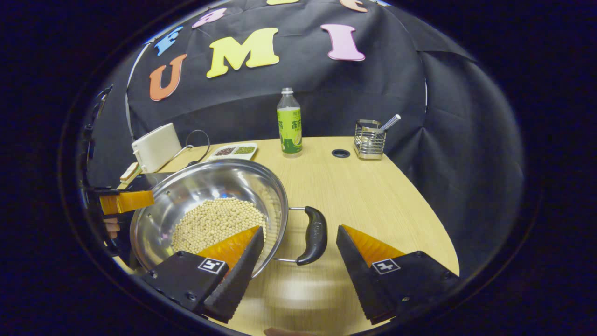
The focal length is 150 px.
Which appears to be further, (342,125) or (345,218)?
(342,125)

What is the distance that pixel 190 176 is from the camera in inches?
9.66

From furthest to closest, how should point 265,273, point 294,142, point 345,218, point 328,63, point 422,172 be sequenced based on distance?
1. point 422,172
2. point 328,63
3. point 294,142
4. point 345,218
5. point 265,273

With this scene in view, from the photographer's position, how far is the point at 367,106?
1.942 ft

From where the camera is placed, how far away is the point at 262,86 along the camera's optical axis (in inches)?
21.79

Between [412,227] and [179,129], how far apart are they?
1.02 m

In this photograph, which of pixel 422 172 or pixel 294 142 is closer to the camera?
pixel 294 142

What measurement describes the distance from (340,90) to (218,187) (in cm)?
63.7

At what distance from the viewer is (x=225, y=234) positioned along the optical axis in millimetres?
195

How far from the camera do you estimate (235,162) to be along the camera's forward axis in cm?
26.0

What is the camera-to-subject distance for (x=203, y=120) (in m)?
0.61

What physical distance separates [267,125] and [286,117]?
13.09 inches

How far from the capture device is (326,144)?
0.50 metres

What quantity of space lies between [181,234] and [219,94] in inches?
26.84

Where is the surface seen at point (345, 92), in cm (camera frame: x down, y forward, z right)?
(-40.5, 56.3, 20.5)

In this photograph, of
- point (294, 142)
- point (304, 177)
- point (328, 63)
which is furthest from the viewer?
point (328, 63)

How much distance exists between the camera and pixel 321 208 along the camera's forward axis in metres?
0.26

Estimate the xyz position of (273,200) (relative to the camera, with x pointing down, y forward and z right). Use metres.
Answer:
(0.049, 0.214, -0.039)

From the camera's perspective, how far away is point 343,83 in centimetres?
53.8

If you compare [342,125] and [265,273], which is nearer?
[265,273]

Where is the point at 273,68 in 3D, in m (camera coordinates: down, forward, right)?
(-0.520, 0.507, -0.116)

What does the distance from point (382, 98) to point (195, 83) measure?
3.051 ft
